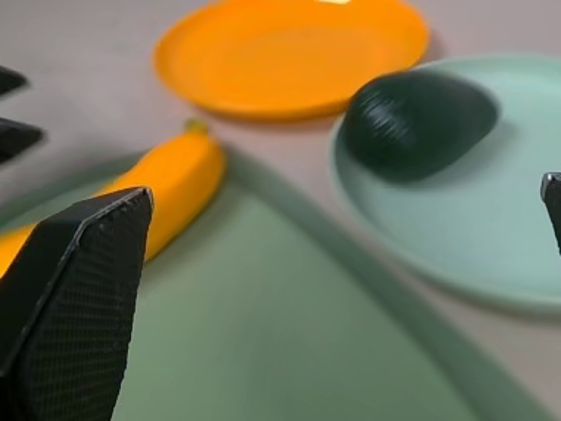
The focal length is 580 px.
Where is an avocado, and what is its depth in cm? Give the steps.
Pixel: (414, 121)
Edge pixels: (375, 78), (455, 159)
Span in the image = sqrt((455 - 375)^2 + (159 - 78)^2) = 114 px
Actual span ≈ 5.5 cm
Distance = focal length * actual span / span in the image = 580 * 5.5 / 114 = 28.0 cm
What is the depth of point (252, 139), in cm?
33.4
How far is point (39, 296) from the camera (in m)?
0.06
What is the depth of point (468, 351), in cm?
21.3
